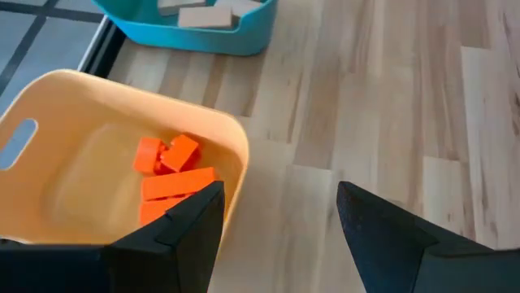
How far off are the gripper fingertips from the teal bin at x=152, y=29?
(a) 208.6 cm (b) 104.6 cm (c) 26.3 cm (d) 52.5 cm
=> c
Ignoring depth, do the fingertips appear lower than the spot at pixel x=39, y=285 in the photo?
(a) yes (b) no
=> b
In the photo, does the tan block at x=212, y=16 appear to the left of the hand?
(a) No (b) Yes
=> b
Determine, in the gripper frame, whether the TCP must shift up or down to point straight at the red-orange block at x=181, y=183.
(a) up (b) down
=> b
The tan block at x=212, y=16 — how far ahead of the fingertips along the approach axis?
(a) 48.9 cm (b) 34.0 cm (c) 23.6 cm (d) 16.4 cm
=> c
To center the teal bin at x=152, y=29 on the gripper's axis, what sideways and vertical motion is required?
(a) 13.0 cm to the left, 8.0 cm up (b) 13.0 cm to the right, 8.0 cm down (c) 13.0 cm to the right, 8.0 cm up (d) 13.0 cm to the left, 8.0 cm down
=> a
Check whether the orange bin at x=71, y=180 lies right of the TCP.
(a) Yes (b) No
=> b
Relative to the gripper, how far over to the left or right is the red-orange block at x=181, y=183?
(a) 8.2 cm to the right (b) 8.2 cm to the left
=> b
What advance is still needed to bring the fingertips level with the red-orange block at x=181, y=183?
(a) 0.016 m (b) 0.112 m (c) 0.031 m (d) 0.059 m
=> b
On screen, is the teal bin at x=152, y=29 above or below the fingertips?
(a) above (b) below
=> a
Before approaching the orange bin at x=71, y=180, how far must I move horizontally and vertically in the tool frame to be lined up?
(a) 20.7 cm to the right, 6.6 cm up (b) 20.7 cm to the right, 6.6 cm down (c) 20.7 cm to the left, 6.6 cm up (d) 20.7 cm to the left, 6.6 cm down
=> d
